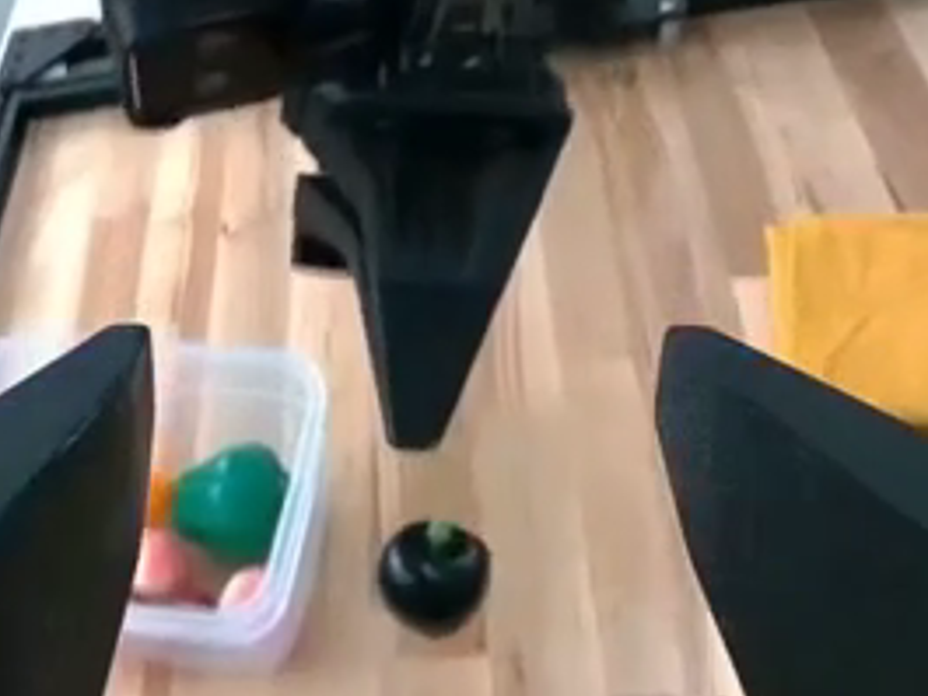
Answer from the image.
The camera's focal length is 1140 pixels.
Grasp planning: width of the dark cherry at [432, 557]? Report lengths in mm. ~43 mm
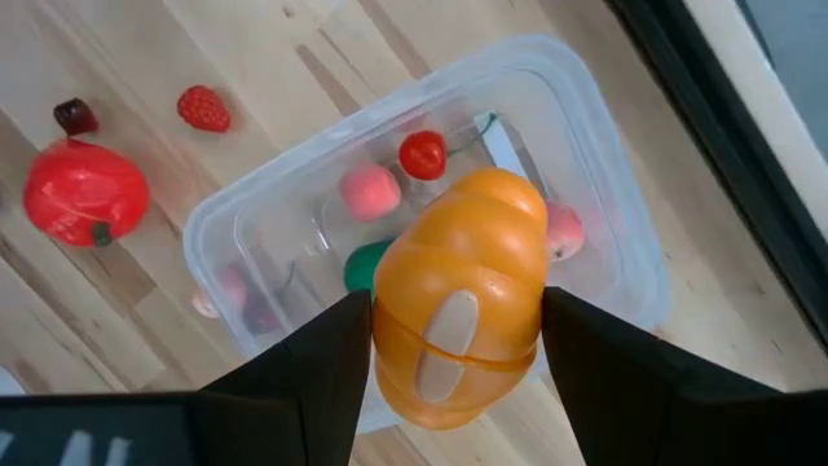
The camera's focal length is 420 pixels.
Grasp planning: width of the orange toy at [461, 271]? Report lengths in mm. ~37 mm
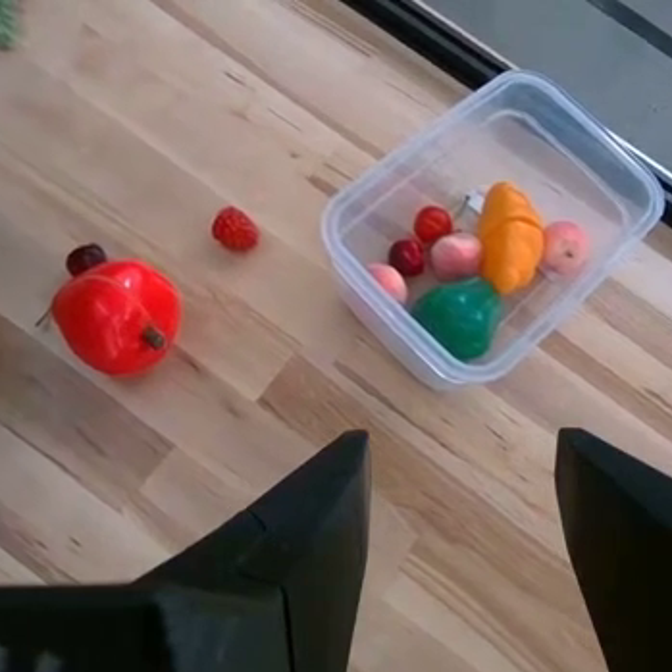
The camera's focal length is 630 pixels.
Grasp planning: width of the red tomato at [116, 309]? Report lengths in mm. ~58 mm
